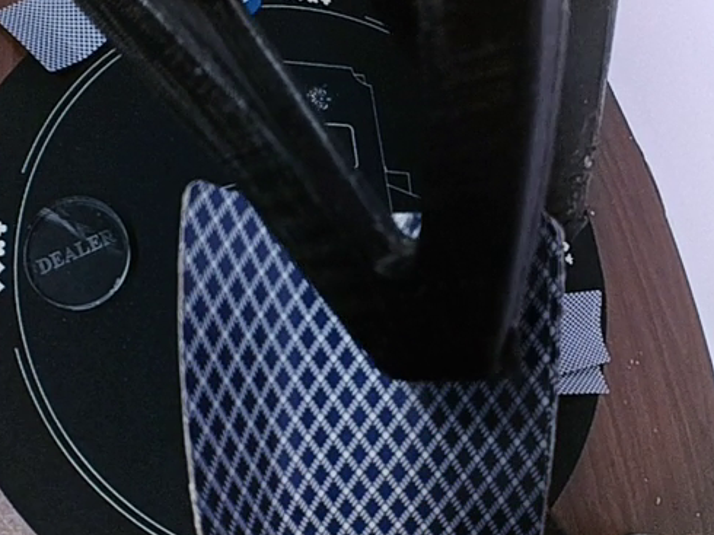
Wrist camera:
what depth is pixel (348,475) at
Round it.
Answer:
0.06 m
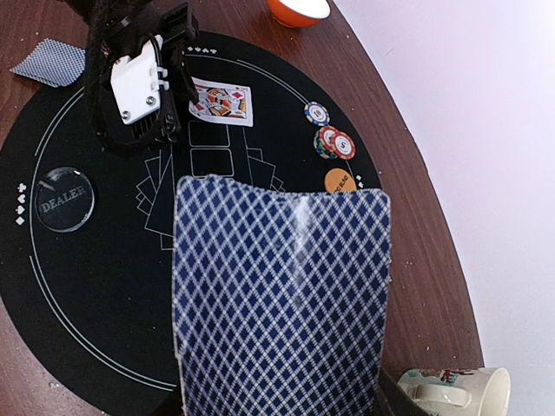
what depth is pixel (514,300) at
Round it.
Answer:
0.38 m
